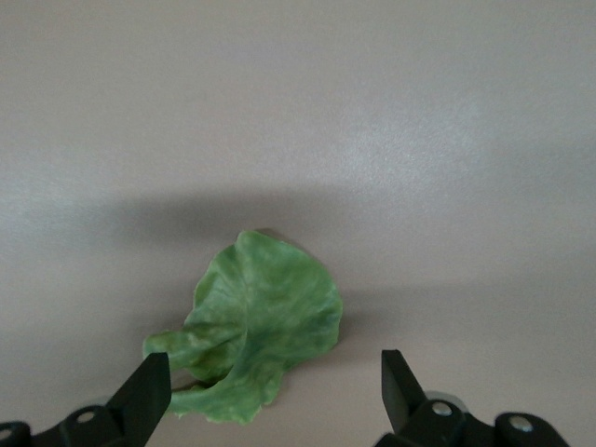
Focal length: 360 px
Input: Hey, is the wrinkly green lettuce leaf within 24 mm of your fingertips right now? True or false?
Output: false
